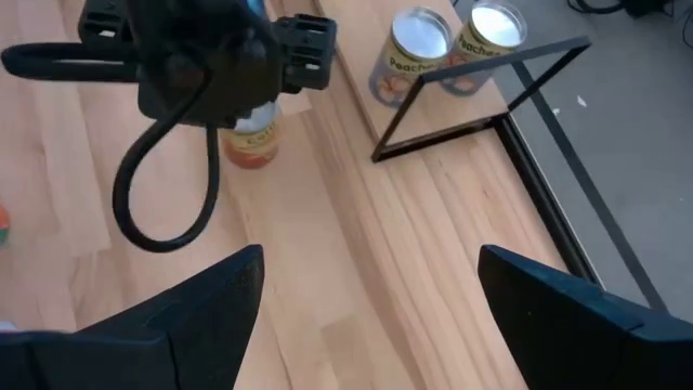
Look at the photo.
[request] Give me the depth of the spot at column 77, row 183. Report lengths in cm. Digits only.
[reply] 39.8
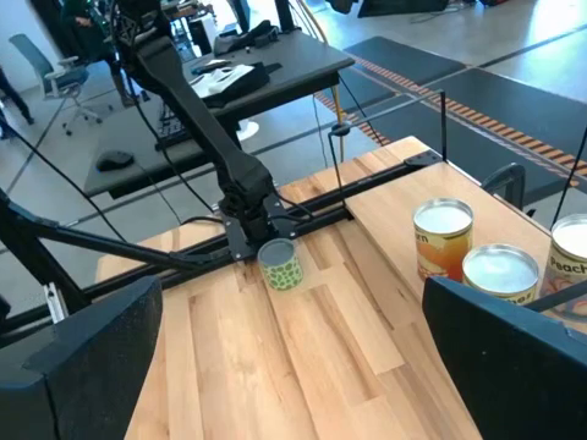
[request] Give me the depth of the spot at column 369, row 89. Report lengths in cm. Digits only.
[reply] 322.1
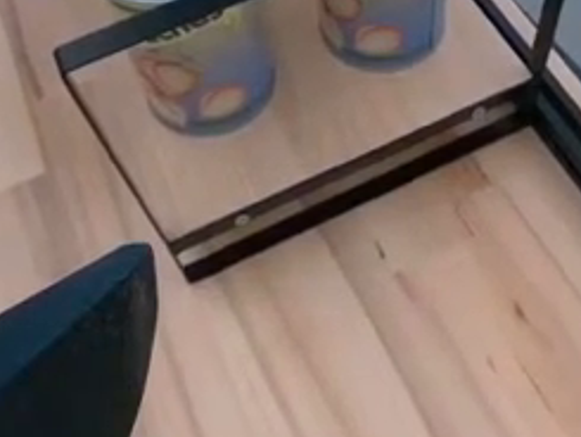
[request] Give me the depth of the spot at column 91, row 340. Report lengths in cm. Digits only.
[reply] 8.5
